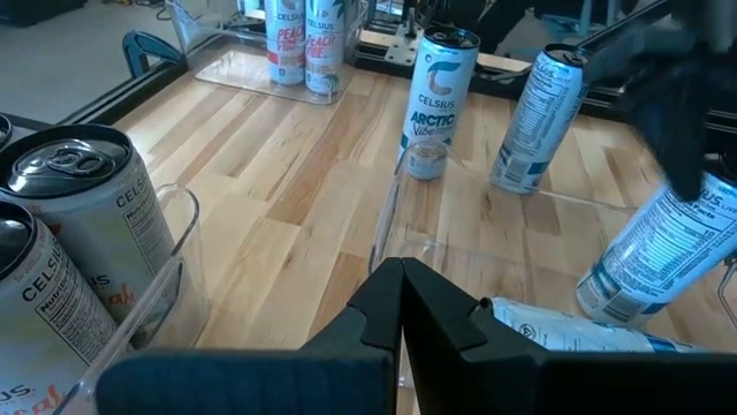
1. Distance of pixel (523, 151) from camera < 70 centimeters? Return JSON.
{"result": true}
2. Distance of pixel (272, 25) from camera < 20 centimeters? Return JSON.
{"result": false}
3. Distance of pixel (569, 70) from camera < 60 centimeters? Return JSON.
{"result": true}
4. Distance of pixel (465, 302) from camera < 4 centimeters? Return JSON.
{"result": false}
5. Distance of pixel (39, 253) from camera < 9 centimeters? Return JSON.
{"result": false}
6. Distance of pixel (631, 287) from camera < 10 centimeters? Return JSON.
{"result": false}
